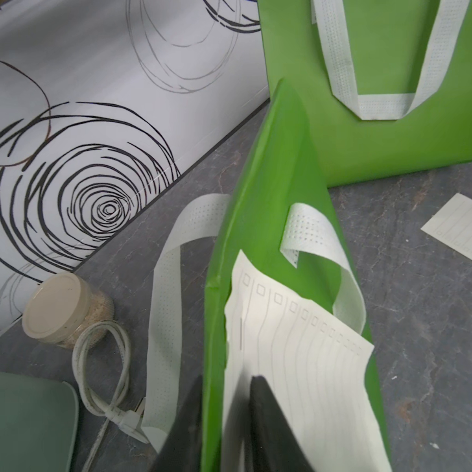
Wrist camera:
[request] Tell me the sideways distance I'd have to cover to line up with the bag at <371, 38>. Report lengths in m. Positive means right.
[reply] +0.143
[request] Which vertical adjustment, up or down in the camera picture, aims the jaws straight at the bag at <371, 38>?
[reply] up
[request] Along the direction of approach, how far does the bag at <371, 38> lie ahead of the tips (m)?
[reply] 0.258
